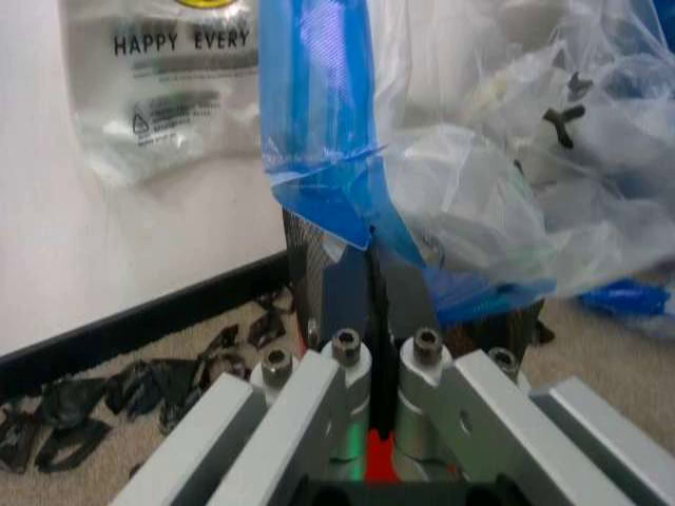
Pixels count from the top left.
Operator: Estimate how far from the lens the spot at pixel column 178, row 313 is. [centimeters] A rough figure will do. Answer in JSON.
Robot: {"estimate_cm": 51}
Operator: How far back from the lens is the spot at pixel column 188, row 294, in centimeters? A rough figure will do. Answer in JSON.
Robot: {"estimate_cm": 50}
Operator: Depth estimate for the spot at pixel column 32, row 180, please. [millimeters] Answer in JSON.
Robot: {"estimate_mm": 351}
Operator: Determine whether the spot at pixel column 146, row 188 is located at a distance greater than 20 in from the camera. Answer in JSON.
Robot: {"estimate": false}
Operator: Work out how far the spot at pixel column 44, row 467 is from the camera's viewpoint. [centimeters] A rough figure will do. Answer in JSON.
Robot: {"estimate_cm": 37}
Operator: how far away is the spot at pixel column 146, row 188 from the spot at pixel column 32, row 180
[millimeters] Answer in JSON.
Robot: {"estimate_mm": 104}
